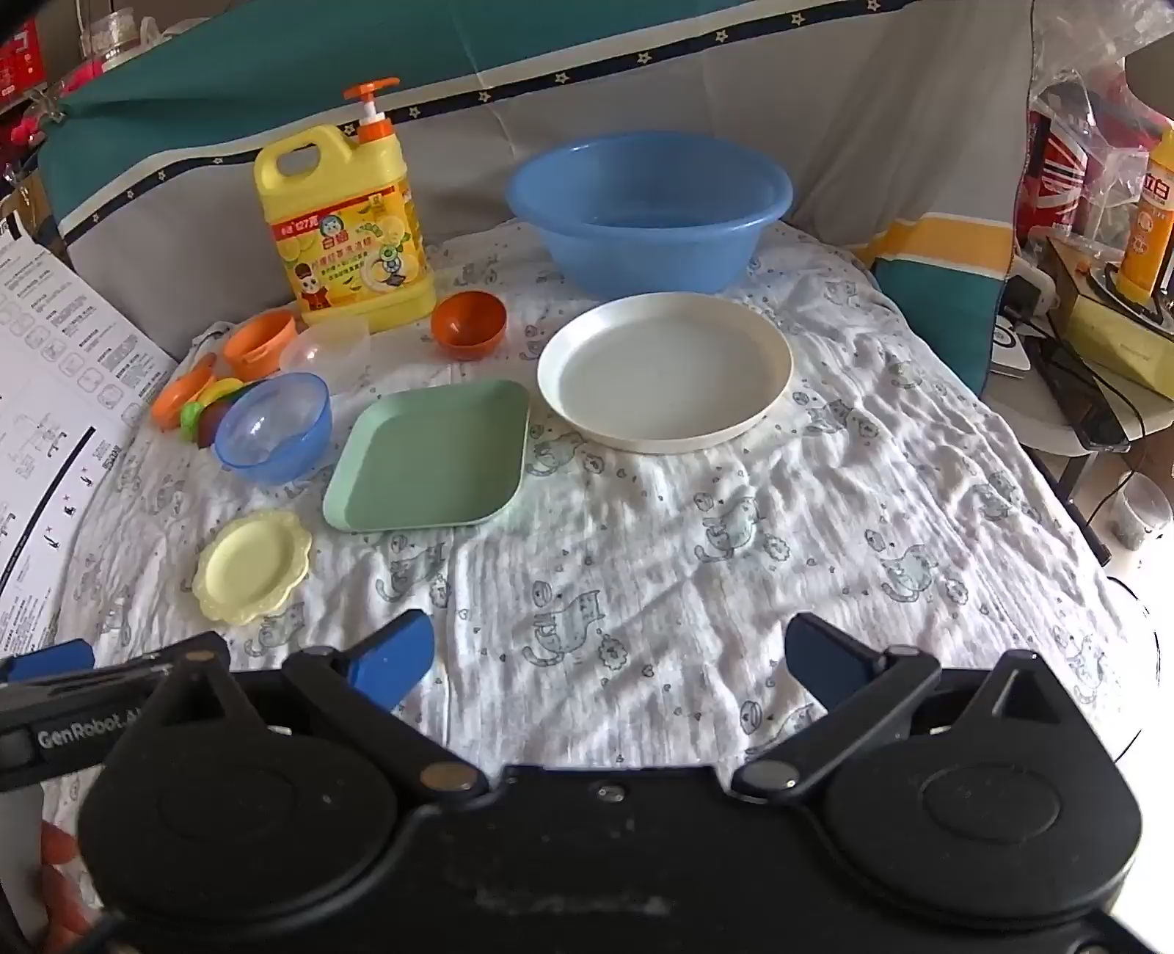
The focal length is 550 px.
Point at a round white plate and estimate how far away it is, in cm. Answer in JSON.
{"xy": [666, 372], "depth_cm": 40.8}
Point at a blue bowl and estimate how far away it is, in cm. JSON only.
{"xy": [633, 213], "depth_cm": 59.0}
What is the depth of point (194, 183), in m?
0.47
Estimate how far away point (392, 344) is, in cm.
48.0
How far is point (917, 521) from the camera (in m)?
0.29
